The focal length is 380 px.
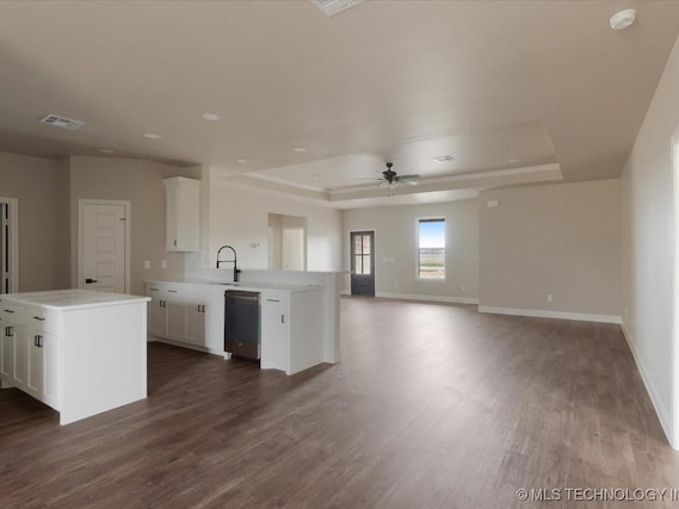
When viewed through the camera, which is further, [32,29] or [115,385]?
[115,385]

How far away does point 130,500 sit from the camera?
209cm

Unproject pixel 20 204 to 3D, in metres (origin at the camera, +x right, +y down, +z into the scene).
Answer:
(-4.52, -0.71, 5.55)

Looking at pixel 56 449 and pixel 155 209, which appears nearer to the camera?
pixel 56 449

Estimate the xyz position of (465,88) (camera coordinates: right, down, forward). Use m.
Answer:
(1.08, -1.42, 3.21)

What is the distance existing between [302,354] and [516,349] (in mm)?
2910

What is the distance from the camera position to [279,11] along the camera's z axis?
2.19 meters

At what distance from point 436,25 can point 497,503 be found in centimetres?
275

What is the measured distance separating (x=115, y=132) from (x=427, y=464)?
4.73m

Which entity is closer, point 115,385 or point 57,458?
point 57,458

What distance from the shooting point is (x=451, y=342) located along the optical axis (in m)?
5.51

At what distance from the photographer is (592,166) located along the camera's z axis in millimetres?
5719

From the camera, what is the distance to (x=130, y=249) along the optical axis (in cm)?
573

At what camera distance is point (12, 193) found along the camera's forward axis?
18.0 ft

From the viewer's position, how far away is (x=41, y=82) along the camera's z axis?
3232 mm

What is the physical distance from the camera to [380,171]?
24.3 feet

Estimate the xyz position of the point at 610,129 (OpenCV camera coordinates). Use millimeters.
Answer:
(2901, -1340, 3966)

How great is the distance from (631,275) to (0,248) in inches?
341

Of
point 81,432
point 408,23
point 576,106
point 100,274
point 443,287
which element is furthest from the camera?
point 443,287

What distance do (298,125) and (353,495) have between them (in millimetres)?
3532

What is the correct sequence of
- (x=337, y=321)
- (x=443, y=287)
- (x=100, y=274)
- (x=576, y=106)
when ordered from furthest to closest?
(x=443, y=287), (x=100, y=274), (x=337, y=321), (x=576, y=106)

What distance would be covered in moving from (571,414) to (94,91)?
16.1 ft

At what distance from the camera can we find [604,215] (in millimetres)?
6788
